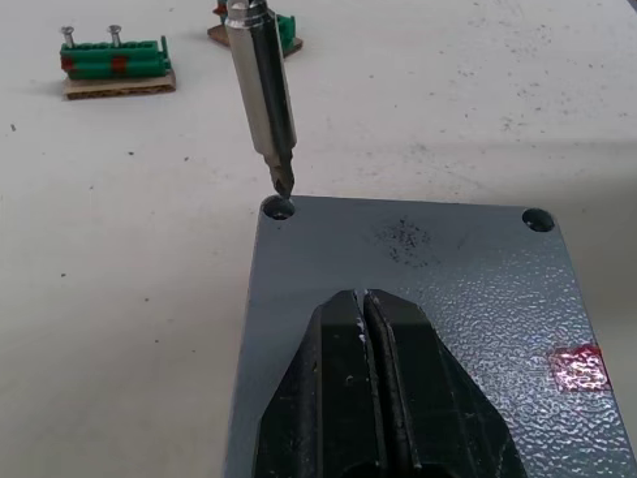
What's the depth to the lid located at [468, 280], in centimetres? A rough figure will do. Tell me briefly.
The z-distance from the camera to the lid located at [468, 280] is 11 centimetres.

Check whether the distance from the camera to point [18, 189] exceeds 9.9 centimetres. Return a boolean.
true

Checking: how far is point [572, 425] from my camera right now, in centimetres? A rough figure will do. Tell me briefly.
Relative to the camera, point [572, 425] sits at a depth of 9 centimetres.

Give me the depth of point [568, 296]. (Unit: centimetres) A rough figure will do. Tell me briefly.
The distance between the lens and point [568, 296] is 11 centimetres.

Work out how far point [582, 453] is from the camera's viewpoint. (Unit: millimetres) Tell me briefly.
The depth of point [582, 453] is 87 millimetres.

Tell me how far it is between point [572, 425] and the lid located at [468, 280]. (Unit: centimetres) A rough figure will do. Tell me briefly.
The actual distance between point [572, 425] and the lid located at [468, 280] is close to 3 centimetres.

